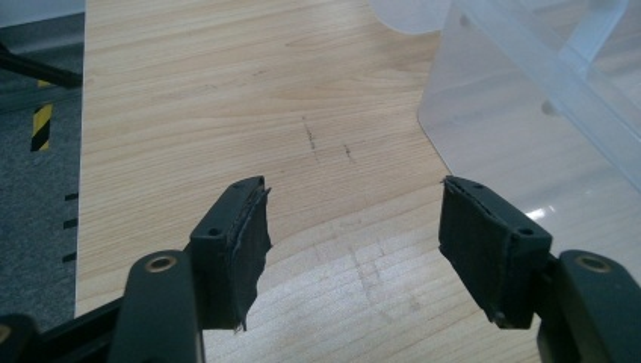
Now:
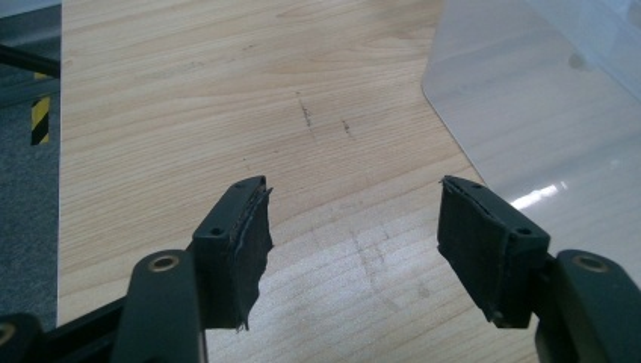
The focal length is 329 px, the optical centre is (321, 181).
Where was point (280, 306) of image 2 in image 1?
[283, 315]
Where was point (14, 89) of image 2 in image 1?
[17, 96]
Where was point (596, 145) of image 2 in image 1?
[566, 179]
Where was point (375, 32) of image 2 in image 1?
[376, 64]
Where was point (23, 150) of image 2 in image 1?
[22, 156]
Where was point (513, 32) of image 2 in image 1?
[497, 78]
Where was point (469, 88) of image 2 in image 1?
[459, 121]
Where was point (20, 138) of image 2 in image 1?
[20, 144]
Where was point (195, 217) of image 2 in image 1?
hidden
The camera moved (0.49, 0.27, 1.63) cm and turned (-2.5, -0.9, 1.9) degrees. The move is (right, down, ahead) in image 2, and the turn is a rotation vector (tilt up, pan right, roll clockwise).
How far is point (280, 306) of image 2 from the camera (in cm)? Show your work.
Match in image 1: (283, 315)
Lens distortion: small
Corrected for the turn = (283, 315) rotated by (2.5, 0.9, -1.9) degrees = (293, 299)
Shift in x = 293 - 280 = 13 px
Pixels from centre = 293 - 321 = -28 px
Depth = (focal length * move right - pixels from centre * move ahead) / shift = (329 * 0.49 - (-28) * 1.63) / 13 = (161.21 - (-45.64)) / 13 = 206.85 / 13 = 15.9 cm
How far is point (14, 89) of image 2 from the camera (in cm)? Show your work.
Match in image 1: (17, 96)
Lens distortion: small
Corrected for the turn = (17, 96) rotated by (2.5, 0.9, -1.9) degrees = (20, 92)
Shift in x = 20 - 14 = 6 px, too small to triangulate
Depth ~ 103.2 cm
